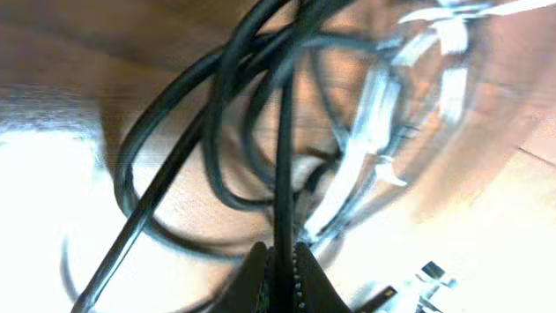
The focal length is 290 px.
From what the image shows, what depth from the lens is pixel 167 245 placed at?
12.2cm

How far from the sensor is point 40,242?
87 mm

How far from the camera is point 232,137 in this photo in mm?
112

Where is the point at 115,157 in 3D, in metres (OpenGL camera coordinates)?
(-0.049, 0.000, -0.087)

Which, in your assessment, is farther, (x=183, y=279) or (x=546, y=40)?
(x=546, y=40)

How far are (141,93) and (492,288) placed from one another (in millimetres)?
1017

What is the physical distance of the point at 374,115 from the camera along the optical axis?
17.3 centimetres

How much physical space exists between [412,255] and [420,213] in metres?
0.225

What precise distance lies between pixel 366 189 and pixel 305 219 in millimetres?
68

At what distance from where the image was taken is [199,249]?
136mm

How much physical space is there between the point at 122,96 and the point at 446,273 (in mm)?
1034

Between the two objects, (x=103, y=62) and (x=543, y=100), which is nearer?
(x=103, y=62)

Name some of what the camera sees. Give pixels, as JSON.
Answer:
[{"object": "single black cord", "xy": [285, 157]}]

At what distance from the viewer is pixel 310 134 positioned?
0.469 ft

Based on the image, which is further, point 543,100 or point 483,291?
point 483,291

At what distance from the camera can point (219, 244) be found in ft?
0.474

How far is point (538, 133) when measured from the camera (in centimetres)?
68.4

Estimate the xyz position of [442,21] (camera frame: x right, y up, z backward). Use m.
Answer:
(0.096, 0.079, -0.165)
